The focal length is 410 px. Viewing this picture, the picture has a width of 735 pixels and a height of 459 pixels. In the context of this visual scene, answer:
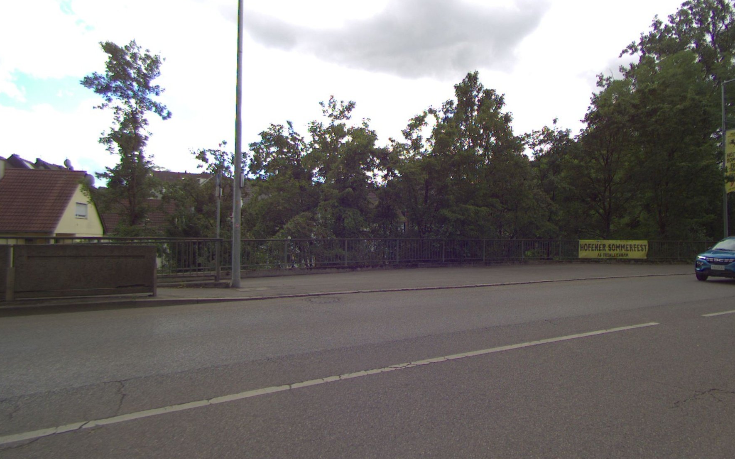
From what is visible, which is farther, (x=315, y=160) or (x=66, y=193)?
(x=66, y=193)

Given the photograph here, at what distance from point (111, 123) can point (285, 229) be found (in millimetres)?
8225

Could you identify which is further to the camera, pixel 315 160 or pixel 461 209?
pixel 315 160

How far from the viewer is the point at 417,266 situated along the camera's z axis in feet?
54.9

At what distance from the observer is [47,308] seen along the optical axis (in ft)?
21.3

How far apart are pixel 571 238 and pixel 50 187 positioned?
3857 centimetres

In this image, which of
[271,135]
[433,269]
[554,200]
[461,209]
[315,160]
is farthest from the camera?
[554,200]

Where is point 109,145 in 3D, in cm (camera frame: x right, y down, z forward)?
(-905, -283, 1432)

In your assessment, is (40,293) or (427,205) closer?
(40,293)

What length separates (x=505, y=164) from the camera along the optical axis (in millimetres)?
24955

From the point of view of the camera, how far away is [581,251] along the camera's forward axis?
21217 mm

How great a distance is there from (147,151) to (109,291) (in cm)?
1033

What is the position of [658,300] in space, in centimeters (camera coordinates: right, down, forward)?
(635, 150, 894)

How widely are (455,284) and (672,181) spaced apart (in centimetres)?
2322

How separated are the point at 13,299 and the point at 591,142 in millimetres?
26772

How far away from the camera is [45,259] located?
269 inches

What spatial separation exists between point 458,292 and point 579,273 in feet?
20.9

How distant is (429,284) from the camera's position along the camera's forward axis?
34.1 feet

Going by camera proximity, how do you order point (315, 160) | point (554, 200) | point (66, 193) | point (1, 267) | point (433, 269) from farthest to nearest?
1. point (66, 193)
2. point (554, 200)
3. point (315, 160)
4. point (433, 269)
5. point (1, 267)

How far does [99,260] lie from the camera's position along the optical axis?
286 inches

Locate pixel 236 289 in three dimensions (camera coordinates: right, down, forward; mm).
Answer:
(-2857, 1271, 8932)

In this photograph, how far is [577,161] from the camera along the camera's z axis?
86.4 feet

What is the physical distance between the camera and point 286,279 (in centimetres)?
1186
